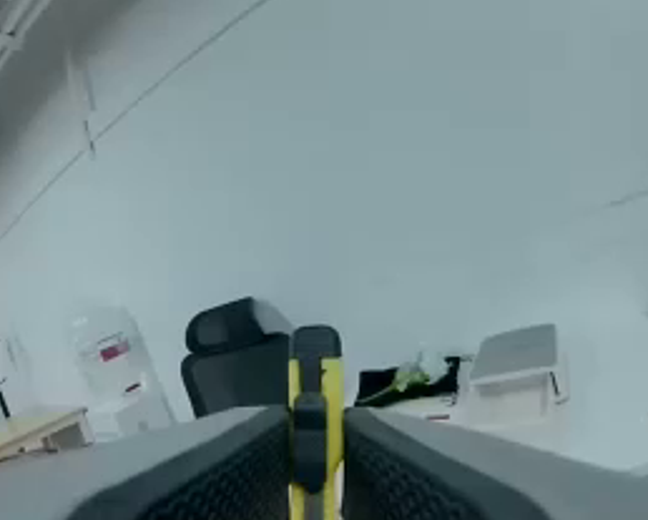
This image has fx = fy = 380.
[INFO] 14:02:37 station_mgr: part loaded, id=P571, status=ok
**Question:** More than 3 meters between the camera and the spot at pixel (x=28, y=154)?
**Answer:** no

**Question:** How far does the spot at pixel (x=604, y=129) lie from the point of view of this shot in meters? Round it.
**Answer:** The depth is 0.9 meters.

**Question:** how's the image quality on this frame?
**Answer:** It's soft and low-res, with a dull bluish-grey cast.

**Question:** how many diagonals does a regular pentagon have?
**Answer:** 5

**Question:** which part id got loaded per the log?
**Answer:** P571

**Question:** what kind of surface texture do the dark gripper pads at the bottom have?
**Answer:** a bumpy, repeating textured pattern

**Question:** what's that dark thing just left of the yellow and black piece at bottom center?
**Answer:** an office chair with a headrest

